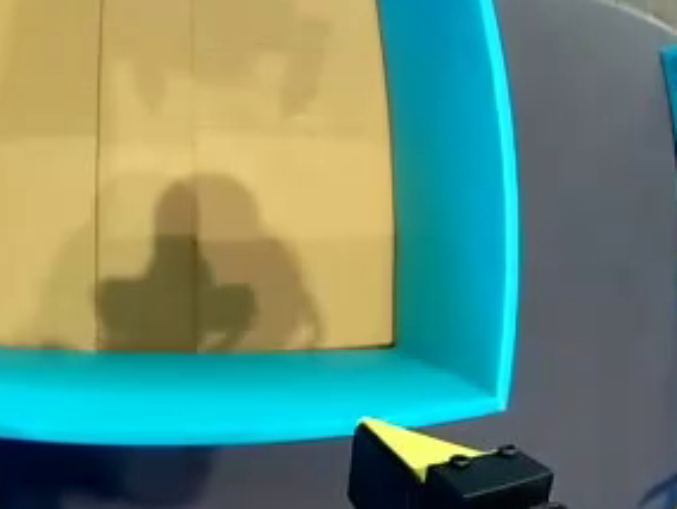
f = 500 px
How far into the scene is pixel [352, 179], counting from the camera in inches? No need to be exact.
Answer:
It's 14 in away.
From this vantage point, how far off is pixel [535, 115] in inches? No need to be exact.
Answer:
That's 17 in.
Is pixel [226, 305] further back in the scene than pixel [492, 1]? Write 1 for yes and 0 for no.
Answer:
0
